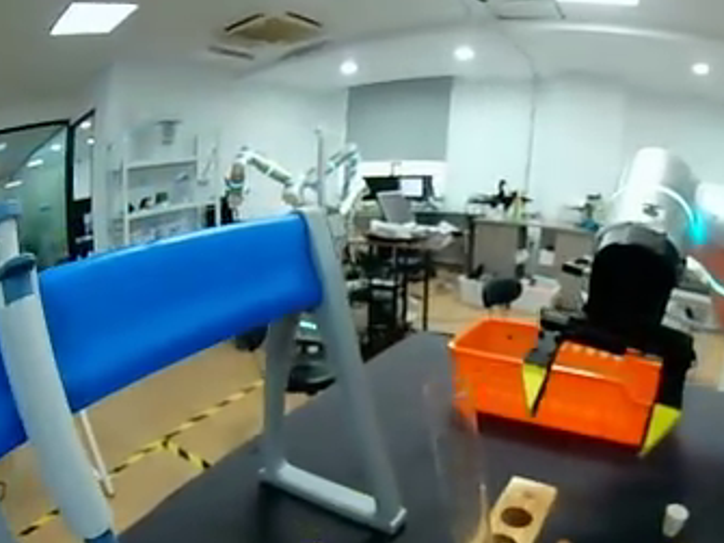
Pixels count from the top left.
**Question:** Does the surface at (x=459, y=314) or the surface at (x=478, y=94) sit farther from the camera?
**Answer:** the surface at (x=478, y=94)

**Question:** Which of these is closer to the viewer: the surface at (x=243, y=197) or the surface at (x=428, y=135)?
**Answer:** the surface at (x=243, y=197)

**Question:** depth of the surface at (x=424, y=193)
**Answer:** about 19.0 ft

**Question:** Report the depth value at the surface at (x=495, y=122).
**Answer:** about 17.4 ft

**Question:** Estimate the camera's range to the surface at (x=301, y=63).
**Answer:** about 16.2 ft

